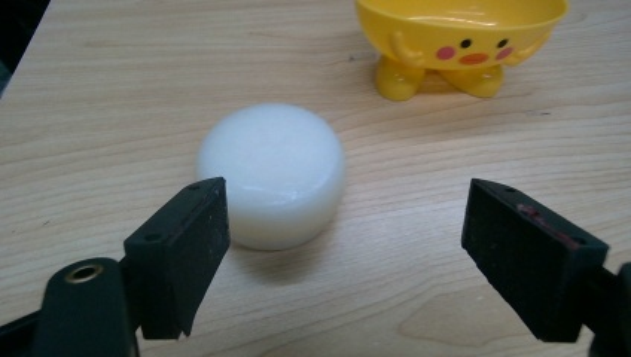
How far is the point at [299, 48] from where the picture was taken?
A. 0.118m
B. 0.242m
B. 0.242m

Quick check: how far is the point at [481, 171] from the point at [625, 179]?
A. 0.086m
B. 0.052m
A. 0.086m

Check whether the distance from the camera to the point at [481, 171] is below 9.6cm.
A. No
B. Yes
A. No

